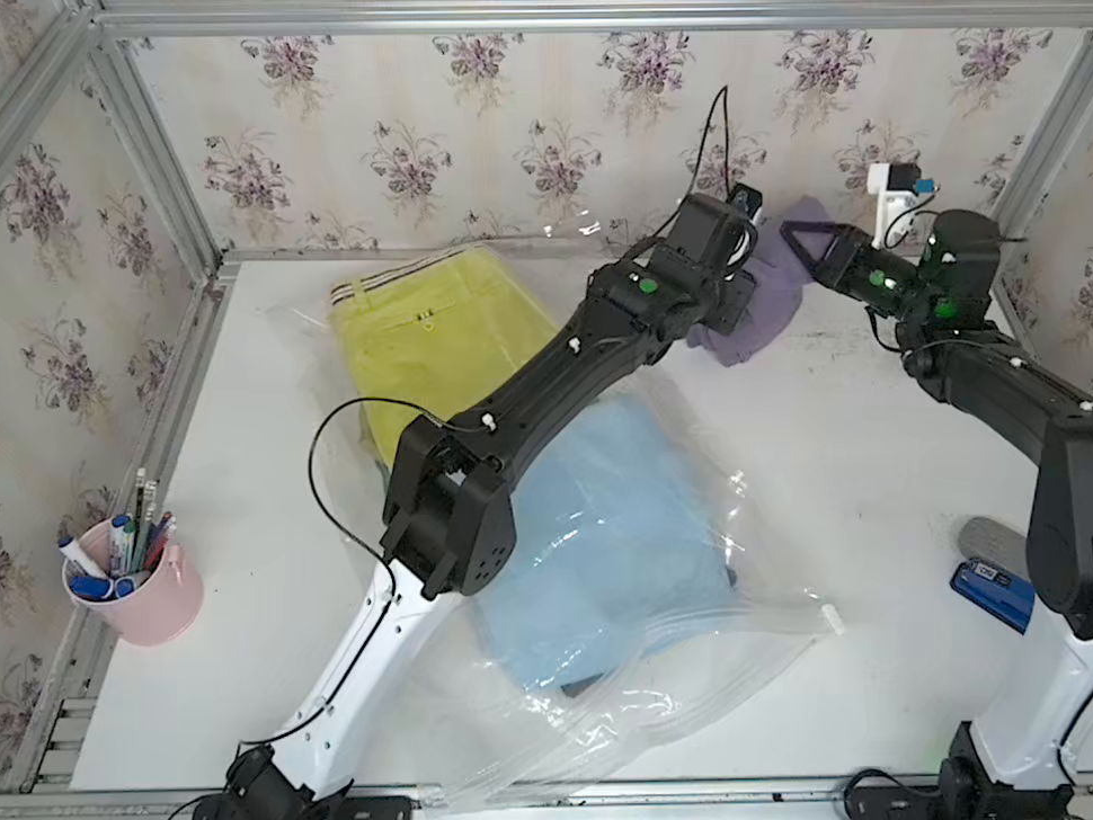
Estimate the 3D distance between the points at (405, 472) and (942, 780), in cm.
51.9
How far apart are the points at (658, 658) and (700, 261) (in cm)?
41.6
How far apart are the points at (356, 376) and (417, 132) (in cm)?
34.7
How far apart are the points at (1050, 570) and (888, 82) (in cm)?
73.2
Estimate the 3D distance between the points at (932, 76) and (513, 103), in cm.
54.7
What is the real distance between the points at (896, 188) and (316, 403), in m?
0.70
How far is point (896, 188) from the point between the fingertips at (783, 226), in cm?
12.3
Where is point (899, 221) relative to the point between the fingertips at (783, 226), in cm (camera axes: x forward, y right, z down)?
-9.8, 9.0, 0.7
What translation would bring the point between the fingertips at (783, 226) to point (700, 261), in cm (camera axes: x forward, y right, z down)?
-16.9, -11.7, 5.3
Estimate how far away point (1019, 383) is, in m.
0.63
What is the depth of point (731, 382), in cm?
108.8
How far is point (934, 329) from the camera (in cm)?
75.6
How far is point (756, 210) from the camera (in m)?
0.84
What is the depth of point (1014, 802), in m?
0.65
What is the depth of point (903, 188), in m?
0.83
